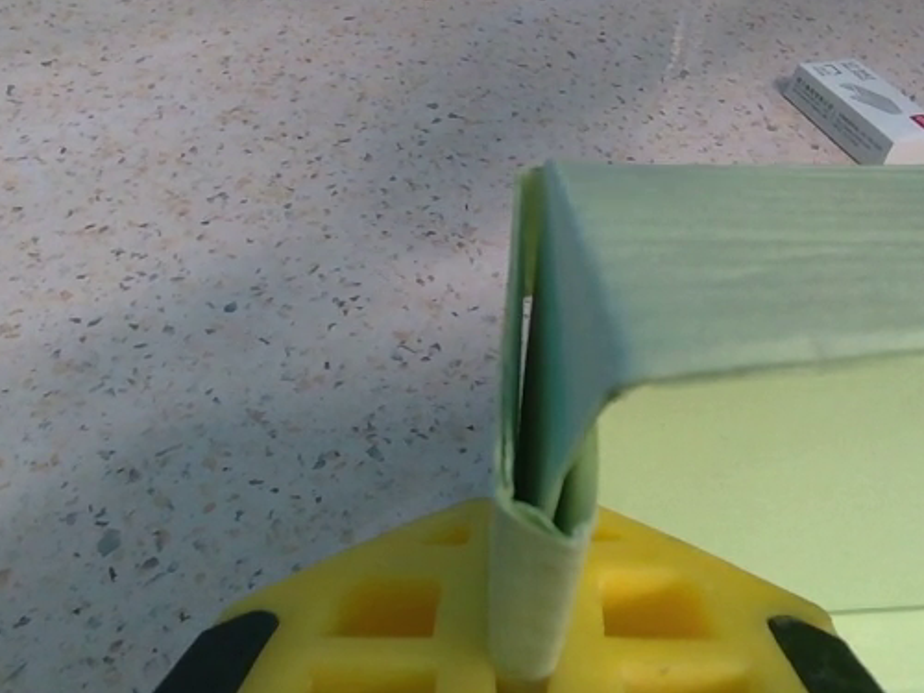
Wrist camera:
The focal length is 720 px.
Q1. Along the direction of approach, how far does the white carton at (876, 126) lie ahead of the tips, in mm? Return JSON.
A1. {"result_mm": 189}

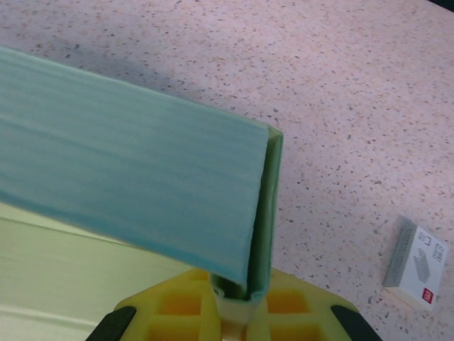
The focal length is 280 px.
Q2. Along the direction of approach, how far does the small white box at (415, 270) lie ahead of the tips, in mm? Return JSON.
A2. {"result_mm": 82}

